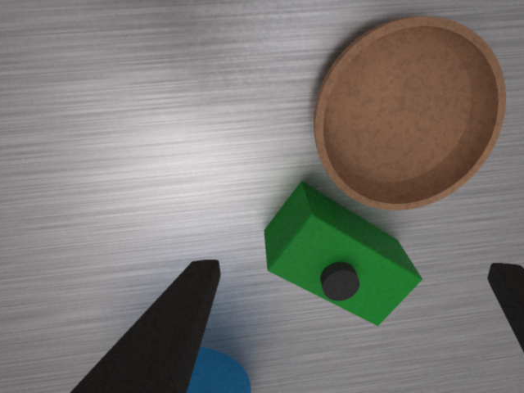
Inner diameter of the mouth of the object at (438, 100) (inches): 3
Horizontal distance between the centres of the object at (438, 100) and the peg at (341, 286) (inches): 3
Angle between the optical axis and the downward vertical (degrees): 26
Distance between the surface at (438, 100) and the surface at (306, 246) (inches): 3
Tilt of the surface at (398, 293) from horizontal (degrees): 0
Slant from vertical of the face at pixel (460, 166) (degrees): 9
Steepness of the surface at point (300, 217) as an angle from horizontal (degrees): 90
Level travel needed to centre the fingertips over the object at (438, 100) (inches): 2
